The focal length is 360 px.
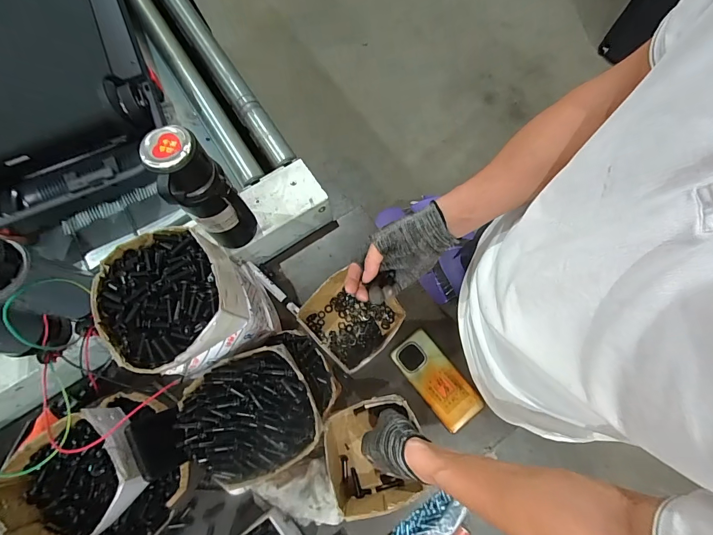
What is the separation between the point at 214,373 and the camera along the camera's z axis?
0.467 meters

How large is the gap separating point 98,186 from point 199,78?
303 millimetres

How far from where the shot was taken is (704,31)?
0.737ft

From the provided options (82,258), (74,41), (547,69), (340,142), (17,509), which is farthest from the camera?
(547,69)

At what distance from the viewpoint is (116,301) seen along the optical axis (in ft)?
1.345

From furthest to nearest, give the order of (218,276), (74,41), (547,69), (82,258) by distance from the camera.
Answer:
(547,69), (74,41), (82,258), (218,276)

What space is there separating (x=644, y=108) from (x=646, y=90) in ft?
0.062

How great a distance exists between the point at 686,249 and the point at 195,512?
695mm

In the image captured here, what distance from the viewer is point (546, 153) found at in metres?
0.388

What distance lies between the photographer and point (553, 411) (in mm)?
379

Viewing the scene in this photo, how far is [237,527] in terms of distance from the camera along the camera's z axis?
57.3 centimetres

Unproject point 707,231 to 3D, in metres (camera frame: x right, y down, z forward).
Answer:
(0.188, -0.019, 0.191)

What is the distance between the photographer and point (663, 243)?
0.218 m

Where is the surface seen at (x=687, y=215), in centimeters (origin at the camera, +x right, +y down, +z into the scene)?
(18.9, -3.0, 20.4)

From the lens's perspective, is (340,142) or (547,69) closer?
(340,142)

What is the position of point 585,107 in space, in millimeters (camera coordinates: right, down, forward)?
(231, -161, 362)

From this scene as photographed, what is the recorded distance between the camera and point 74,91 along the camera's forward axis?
746 mm

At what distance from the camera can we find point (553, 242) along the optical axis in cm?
33.3

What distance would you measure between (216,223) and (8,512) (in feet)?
1.476

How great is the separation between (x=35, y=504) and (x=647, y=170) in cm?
77.6

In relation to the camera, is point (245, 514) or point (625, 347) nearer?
point (625, 347)

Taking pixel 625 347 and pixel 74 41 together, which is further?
pixel 74 41

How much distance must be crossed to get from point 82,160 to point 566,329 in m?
0.768
